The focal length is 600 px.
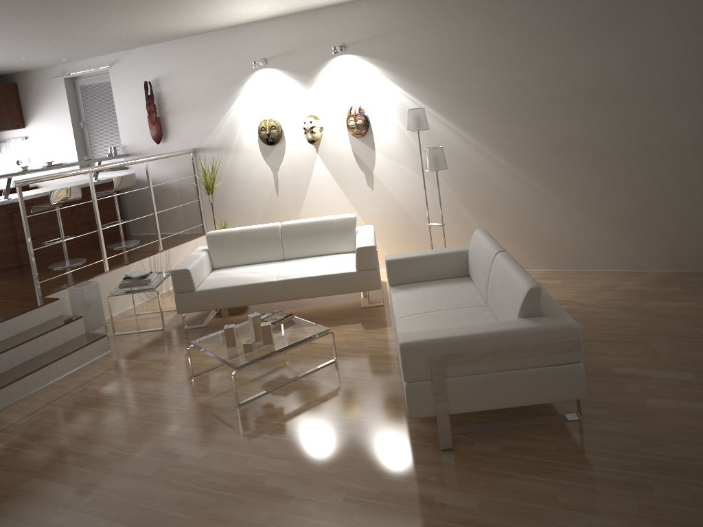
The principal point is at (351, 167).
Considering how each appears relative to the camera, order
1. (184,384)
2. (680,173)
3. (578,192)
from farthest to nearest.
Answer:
(578,192), (680,173), (184,384)

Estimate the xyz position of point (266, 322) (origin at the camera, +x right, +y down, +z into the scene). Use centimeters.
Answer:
(-58, 105, 409)

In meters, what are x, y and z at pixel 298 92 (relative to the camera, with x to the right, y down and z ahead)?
(-0.58, -0.80, 6.50)

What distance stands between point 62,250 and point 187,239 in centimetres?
143

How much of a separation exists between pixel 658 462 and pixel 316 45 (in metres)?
4.79

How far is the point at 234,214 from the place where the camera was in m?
7.13

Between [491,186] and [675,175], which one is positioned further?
[491,186]

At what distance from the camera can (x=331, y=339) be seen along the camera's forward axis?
167 inches

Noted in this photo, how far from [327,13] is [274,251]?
2491 millimetres

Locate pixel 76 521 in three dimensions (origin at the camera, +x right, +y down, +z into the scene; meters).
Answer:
(-1.30, 1.67, 2.84)

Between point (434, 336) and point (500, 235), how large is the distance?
117 inches

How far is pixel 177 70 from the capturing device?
7.17 m

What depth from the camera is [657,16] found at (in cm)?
493

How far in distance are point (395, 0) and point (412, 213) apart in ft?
6.99

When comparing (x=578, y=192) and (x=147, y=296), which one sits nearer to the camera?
(x=578, y=192)

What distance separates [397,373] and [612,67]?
3.16 m

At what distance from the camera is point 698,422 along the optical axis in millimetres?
2977

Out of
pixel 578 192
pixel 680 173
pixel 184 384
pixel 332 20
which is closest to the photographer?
pixel 184 384

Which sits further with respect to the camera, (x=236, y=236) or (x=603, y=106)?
(x=236, y=236)

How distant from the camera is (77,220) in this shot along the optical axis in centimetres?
718

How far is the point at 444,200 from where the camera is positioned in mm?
5963

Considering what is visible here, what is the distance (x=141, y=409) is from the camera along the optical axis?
390 cm

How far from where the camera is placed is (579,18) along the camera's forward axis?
5.18 metres
